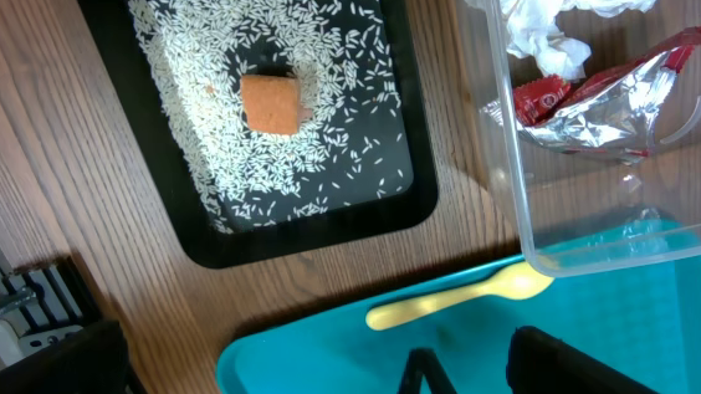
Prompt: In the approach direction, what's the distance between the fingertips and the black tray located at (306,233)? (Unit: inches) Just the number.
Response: 7.8

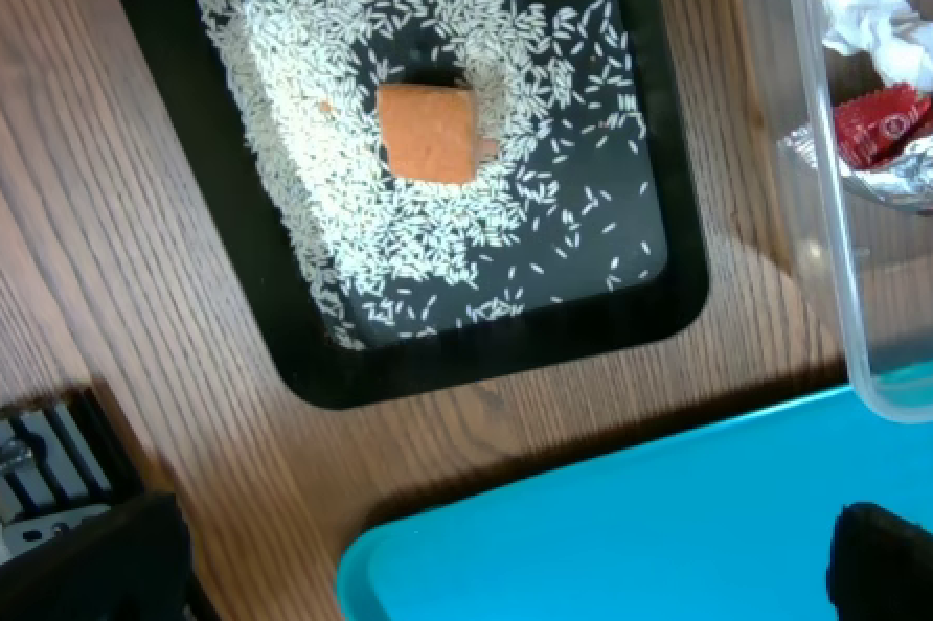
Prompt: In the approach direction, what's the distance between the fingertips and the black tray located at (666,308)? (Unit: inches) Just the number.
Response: 7.6

